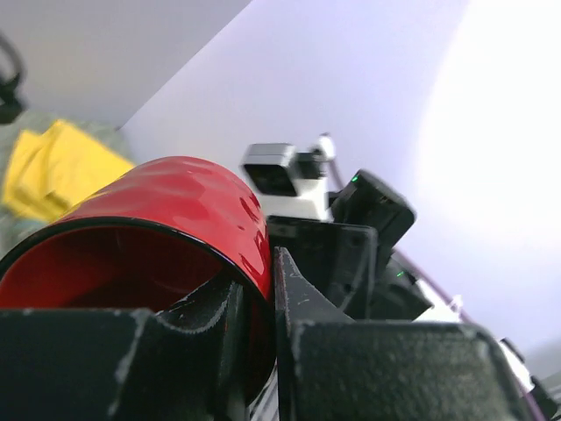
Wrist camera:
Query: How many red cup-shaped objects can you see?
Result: There is one red cup-shaped object.
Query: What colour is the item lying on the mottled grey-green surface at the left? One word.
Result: Yellow
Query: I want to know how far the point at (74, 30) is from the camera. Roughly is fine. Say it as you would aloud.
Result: Five hundred sixty-one millimetres.
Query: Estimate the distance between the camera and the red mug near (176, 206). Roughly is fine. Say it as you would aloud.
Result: Ninety-nine millimetres.
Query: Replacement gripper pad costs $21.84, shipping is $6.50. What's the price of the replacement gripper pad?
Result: The replacement gripper pad costs $21.84.
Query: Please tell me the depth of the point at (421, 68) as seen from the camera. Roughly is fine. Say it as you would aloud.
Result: Six hundred seventy-nine millimetres.
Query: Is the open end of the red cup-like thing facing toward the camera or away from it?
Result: Its open end is facing toward the camera.
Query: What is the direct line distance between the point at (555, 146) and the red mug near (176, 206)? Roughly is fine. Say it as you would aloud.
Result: Seven hundred seventy-two millimetres.
